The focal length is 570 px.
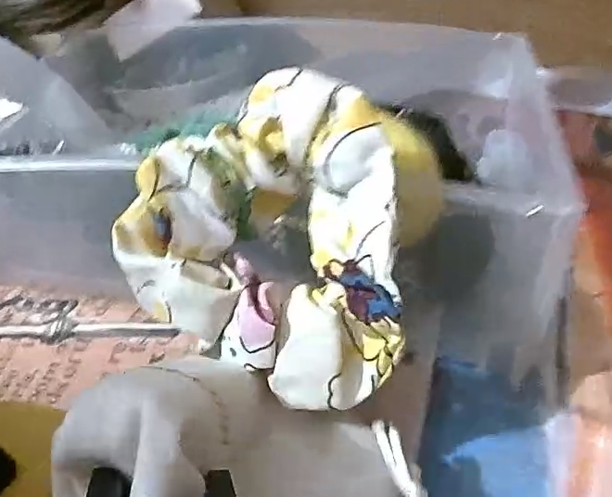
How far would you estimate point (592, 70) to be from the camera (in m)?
0.346

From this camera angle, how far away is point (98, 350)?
20.6 centimetres

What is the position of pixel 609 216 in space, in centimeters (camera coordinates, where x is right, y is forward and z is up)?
(16.5, 27.8, 2.4)

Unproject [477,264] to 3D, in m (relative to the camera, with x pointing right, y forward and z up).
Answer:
(0.053, 0.170, -0.003)

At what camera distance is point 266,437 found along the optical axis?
13.2 cm

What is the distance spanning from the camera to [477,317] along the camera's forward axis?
0.184 m

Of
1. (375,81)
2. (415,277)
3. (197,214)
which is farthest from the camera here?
(375,81)

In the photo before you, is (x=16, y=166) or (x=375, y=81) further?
(x=375, y=81)

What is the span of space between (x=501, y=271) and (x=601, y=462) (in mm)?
71

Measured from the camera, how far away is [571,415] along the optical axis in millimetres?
178

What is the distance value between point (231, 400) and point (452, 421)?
0.084 m

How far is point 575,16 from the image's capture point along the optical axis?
1.082 feet

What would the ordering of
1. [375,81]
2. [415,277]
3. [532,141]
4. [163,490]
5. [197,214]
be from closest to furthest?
[163,490] → [197,214] → [415,277] → [532,141] → [375,81]

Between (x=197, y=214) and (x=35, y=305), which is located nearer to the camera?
(x=197, y=214)

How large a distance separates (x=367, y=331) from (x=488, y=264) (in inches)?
2.08

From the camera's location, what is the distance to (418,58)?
0.293 meters

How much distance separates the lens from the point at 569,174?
16.0 cm

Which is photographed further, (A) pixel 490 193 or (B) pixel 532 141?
(B) pixel 532 141

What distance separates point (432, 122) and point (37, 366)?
187 mm

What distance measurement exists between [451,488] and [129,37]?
1.039 feet

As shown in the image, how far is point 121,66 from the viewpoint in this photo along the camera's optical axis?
348 millimetres

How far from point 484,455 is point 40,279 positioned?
194 mm

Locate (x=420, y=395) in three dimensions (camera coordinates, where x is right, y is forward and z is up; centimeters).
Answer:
(4.0, 18.6, -4.7)
